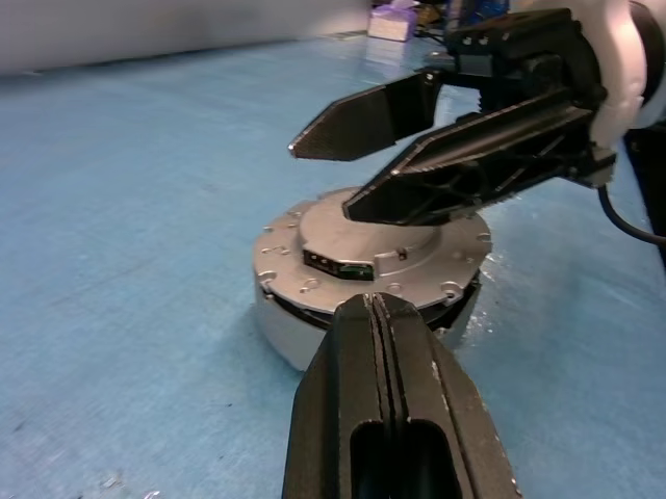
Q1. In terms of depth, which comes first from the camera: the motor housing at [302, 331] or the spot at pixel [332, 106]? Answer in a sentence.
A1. Checking the motor housing at [302, 331] against the spot at pixel [332, 106], the one with less depth is the motor housing at [302, 331].

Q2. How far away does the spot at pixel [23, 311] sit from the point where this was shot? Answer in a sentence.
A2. The distance from the camera to the spot at pixel [23, 311] is 165 millimetres.

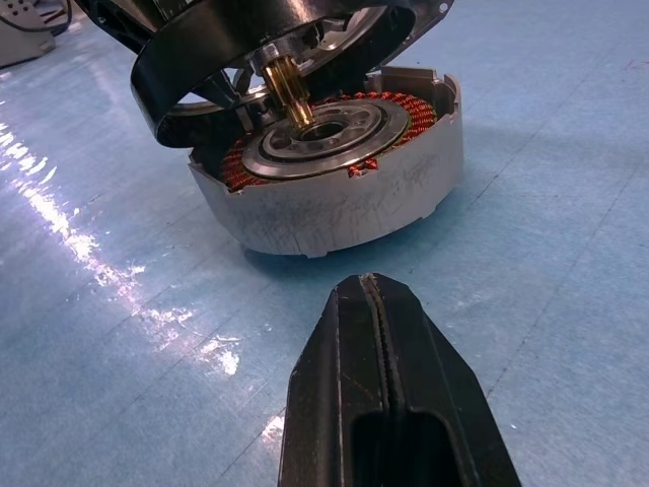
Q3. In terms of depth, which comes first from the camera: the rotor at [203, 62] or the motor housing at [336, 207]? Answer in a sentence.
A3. Checking the rotor at [203, 62] against the motor housing at [336, 207], the one with less depth is the rotor.

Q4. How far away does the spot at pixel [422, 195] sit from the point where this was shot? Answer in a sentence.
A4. The distance from the camera to the spot at pixel [422, 195] is 122 millimetres.

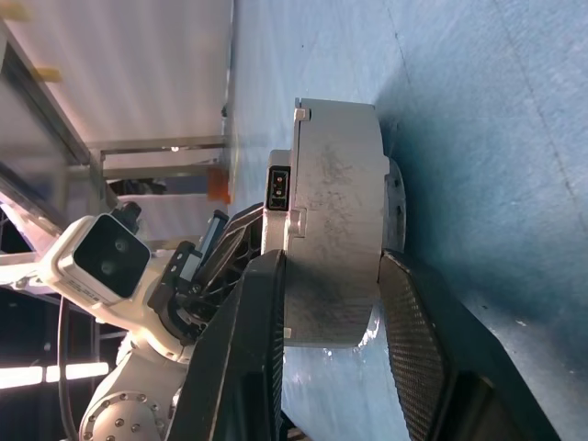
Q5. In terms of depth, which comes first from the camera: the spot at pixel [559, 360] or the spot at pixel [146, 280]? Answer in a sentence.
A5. Checking the spot at pixel [559, 360] against the spot at pixel [146, 280], the one with less depth is the spot at pixel [559, 360].

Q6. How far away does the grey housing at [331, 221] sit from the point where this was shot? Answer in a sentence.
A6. The distance from the camera to the grey housing at [331, 221] is 98 millimetres.

